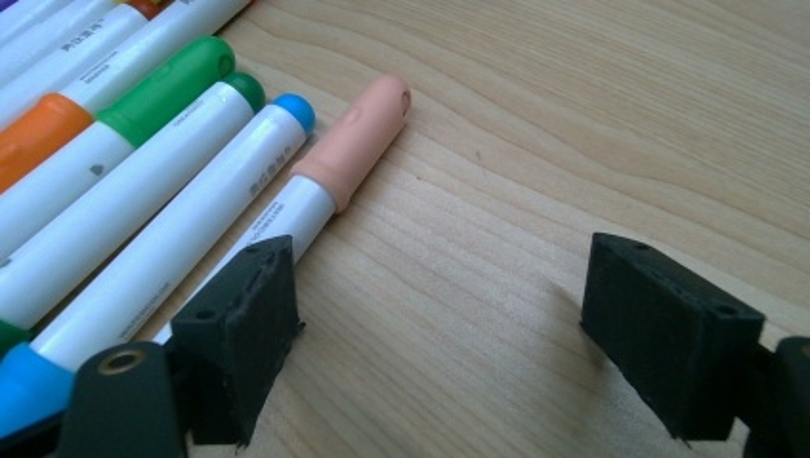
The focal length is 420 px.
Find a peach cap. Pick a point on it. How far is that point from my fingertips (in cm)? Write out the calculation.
Where the fingertips would meet: pixel (437, 253), depth ≈ 11.2 cm
Peach cap: pixel (344, 155), depth ≈ 11.6 cm
Ahead = object depth - fingertip depth = 11.6 - 11.2 = 0.4 cm
Right of the fingertips ≈ -2.5 cm
Down from the fingertips ≈ -2.7 cm
Distance = sqrt(ahead^2 + right^2 + down^2) = sqrt(0.4^2 + (-2.5)^2 + (-2.7)^2) = 3.7 cm
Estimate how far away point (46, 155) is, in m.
0.119
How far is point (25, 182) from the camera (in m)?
0.112
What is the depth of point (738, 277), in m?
0.111
